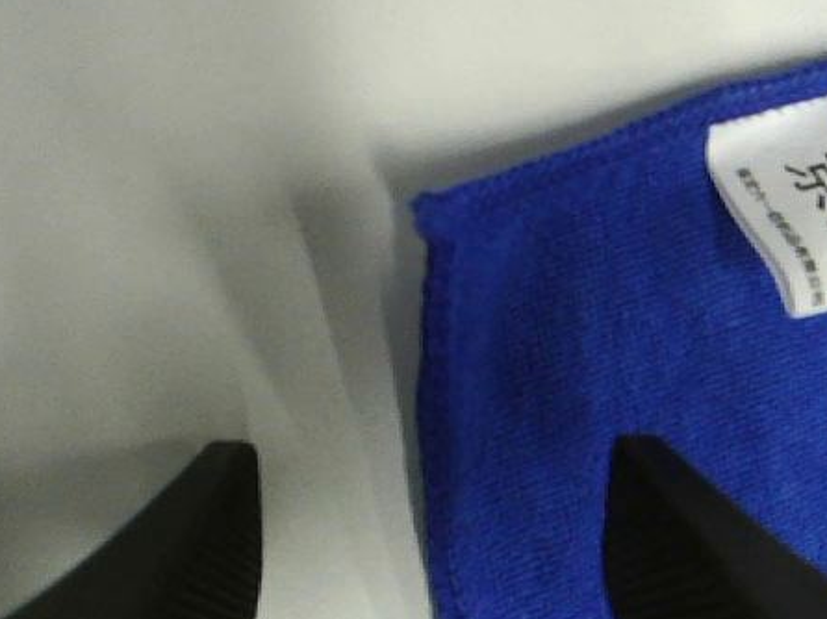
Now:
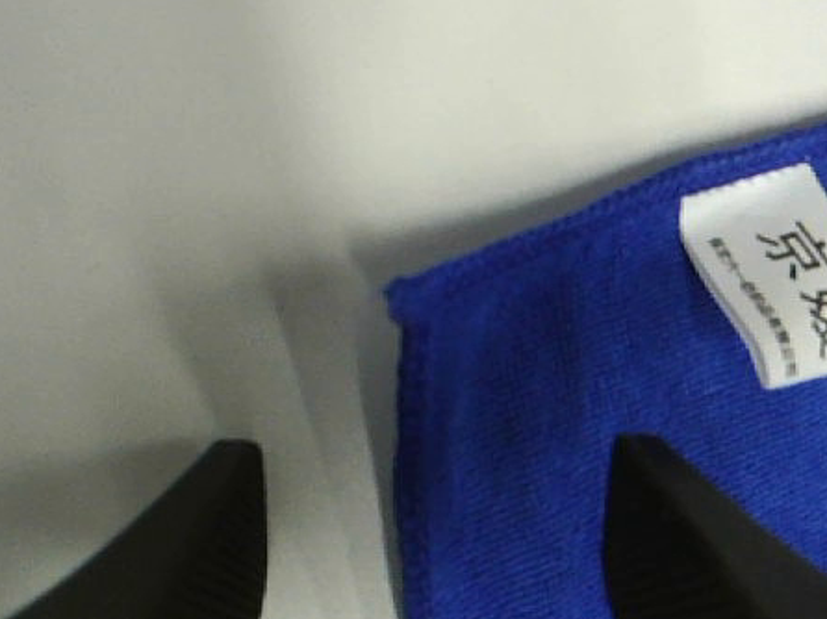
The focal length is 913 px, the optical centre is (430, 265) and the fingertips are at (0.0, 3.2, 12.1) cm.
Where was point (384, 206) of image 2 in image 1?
[408, 126]
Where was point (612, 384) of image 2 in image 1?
[635, 314]
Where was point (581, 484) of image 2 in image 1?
[601, 413]
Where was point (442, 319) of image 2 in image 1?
[467, 239]
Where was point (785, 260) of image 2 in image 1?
[813, 191]
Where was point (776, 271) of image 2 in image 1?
[803, 201]
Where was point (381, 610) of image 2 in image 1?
[400, 528]
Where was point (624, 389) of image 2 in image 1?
[647, 320]
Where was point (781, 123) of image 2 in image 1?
[812, 52]
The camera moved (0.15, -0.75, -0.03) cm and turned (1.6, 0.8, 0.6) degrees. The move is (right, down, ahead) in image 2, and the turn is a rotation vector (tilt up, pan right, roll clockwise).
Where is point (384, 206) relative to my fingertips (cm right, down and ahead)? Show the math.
In image 1: (408, 126)
Lens distortion: small
Without the rotation = (408, 126) rotated by (-1.6, -0.8, -0.6) degrees = (394, 152)
Parallax in y = 152 − 206 = -54 px
Pixels from centre = 152 − 265 = -113 px
Depth = (focal length × move down − pixels from centre × move ahead) / parallax = (913 × (-0.75) − (-113) × (-0.03)) / (-54) = (-684.75 − 3.39) / (-54) = -688.14 / (-54) = 12.7 cm
Right of the camera = (x − centre x) × depth / focal length = (384 − 430) × 12.7 / 913 = -0.6 cm
Down from the camera = (y − centre y) × depth / focal length = (206 − 265) × 12.7 / 913 = -0.8 cm
From the fingertips = (right, down, depth) − fingertips = (-0.6, -0.8, 12.7) − (0.0, 3.2, 12.1) = (-0.6, -4.0, 0.6) cm
Between the fingers? no
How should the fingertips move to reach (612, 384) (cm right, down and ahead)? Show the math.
In image 1: (635, 314)
Lens distortion: small
Without the rotation = (635, 314) rotated by (-1.6, -0.8, -0.6) degrees = (623, 337)
Parallax in y = 337 − 384 = -47 px
Pixels from centre = 337 − 265 = 72 px
Depth = (focal length × move down − pixels from centre × move ahead) / parallax = (913 × (-0.75) − 72 × (-0.03)) / (-47) = (-684.75 − (-2.16)) / (-47) = -682.59 / (-47) = 14.5 cm
Right of the camera = (x − centre x) × depth / focal length = (612 − 430) × 14.5 / 913 = 2.9 cm
Down from the camera = (y − centre y) × depth / focal length = (384 − 265) × 14.5 / 913 = 1.9 cm
From the fingertips = (right, down, depth) − fingertips = (2.9, 1.9, 14.5) − (0.0, 3.2, 12.1) = (2.9, -1.3, 2.4) cm
Between the fingers? no
